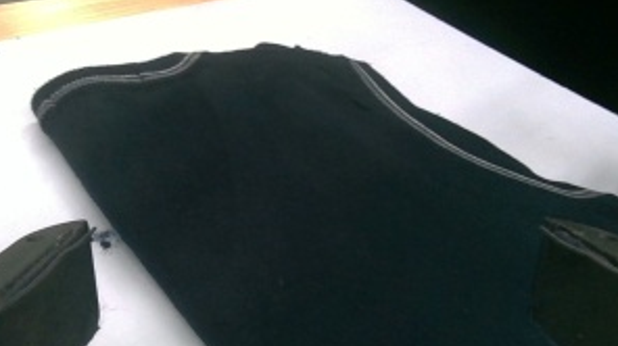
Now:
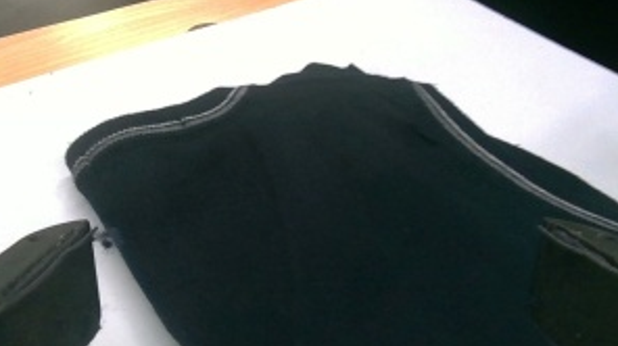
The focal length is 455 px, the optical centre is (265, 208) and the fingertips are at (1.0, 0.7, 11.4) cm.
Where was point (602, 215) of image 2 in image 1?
[512, 171]
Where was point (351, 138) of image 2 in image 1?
[293, 99]
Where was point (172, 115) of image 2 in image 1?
[131, 70]
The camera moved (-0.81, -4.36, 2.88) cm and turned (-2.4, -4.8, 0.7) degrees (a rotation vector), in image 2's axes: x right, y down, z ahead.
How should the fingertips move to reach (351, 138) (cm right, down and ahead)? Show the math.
Same point in image 1: (293, 99)
Lens distortion: small
With the camera's turn undone = (293, 99) rotated by (2.4, 4.8, -0.7) degrees = (331, 77)
Parallax in y = 77 - 138 = -61 px
Pixels from centre = 77 - 208 = -131 px
Depth = (focal length * move down - pixels from centre * move ahead) / parallax = (455 * (-4.36) - (-131) * 2.88) / (-61) = (-1983.8 - (-377.28)) / (-61) = -1606.52 / (-61) = 26.3 cm
Right of the camera = (x - centre x) * depth / focal length = (351 - 265) * 26.3 / 455 = 5.0 cm
Down from the camera = (y - centre y) * depth / focal length = (138 - 208) * 26.3 / 455 = -4.0 cm
Offset = (right, down, depth) - fingertips = (5.0, -4.0, 26.3) - (1.0, 0.7, 11.4) = (4.0, -4.7, 14.9) cm
Would closing now pinch that exact spot? no
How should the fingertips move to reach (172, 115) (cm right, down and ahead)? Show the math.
Same point in image 1: (131, 70)
Lens distortion: small
With the camera's turn undone = (131, 70) rotated by (2.4, 4.8, -0.7) degrees = (168, 53)
Parallax in y = 53 - 115 = -62 px
Pixels from centre = 53 - 208 = -155 px
Depth = (focal length * move down - pixels from centre * move ahead) / parallax = (455 * (-4.36) - (-155) * 2.88) / (-62) = (-1983.8 - (-446.4)) / (-62) = -1537.4 / (-62) = 24.8 cm
Right of the camera = (x - centre x) * depth / focal length = (172 - 265) * 24.8 / 455 = -5.1 cm
Down from the camera = (y - centre y) * depth / focal length = (115 - 208) * 24.8 / 455 = -5.1 cm
Offset = (right, down, depth) - fingertips = (-5.1, -5.1, 24.8) - (1.0, 0.7, 11.4) = (-6.1, -5.8, 13.4) cm
Would closing now pinch that exact spot? no
